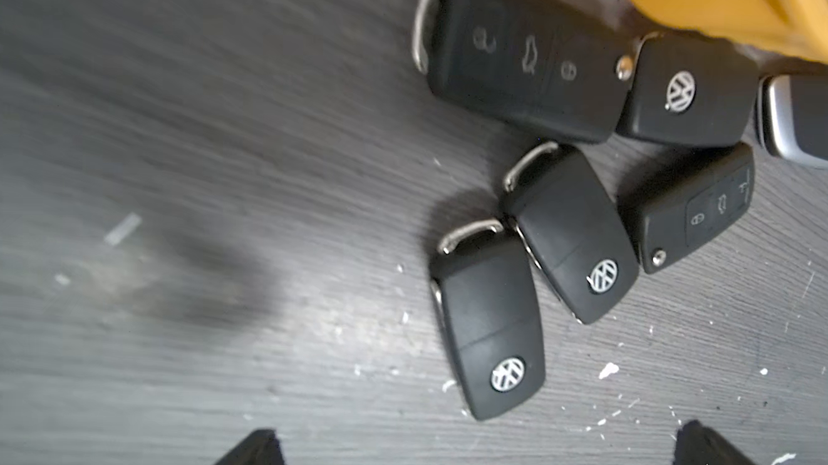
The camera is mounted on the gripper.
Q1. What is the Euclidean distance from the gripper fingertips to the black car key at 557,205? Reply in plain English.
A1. The black car key at 557,205 lies roughly 7.3 cm from the fingertips.

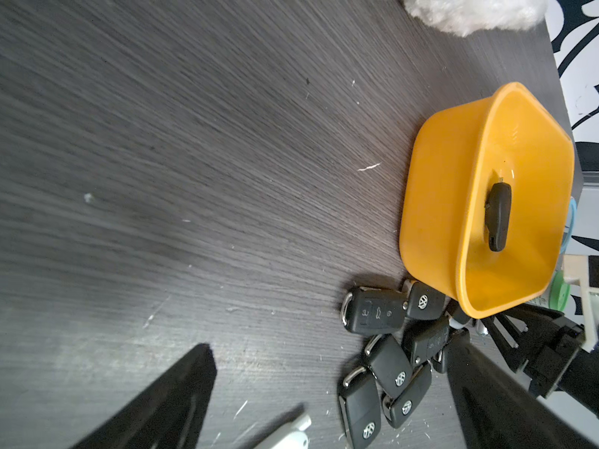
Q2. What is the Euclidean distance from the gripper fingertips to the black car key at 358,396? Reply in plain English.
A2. The black car key at 358,396 lies roughly 13.7 cm from the fingertips.

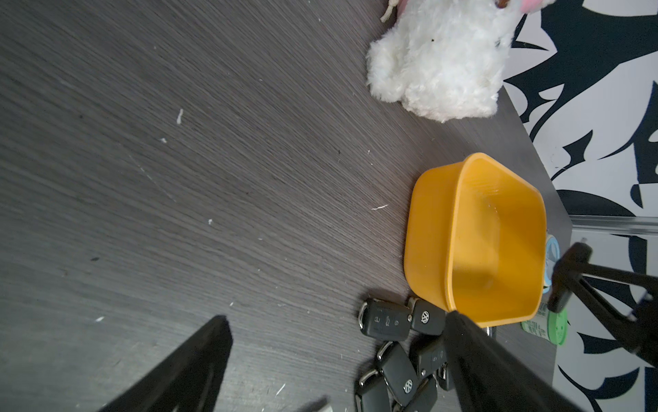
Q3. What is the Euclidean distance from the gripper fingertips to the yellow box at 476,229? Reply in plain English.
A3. The yellow box at 476,229 lies roughly 32.5 cm from the fingertips.

